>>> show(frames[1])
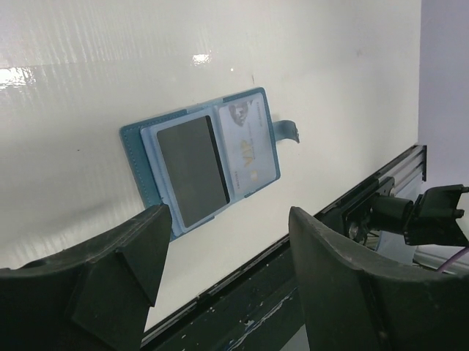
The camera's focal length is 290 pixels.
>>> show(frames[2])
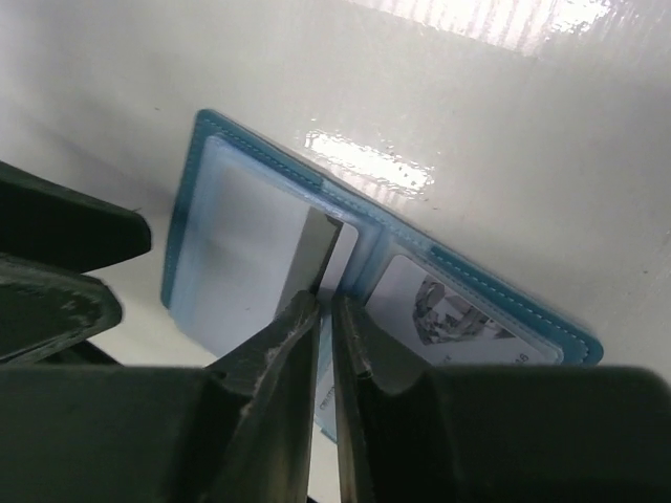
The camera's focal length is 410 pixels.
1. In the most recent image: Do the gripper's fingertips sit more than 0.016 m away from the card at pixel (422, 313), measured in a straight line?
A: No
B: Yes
B
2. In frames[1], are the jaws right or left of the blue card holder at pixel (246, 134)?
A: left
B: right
A
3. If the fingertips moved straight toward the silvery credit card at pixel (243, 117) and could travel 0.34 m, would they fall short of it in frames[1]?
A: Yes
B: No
B
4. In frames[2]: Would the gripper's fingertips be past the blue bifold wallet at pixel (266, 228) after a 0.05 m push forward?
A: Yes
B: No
A
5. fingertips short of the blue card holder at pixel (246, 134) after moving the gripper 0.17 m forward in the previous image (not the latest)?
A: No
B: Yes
A
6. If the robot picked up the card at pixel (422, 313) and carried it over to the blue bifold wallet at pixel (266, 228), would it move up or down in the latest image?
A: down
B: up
B
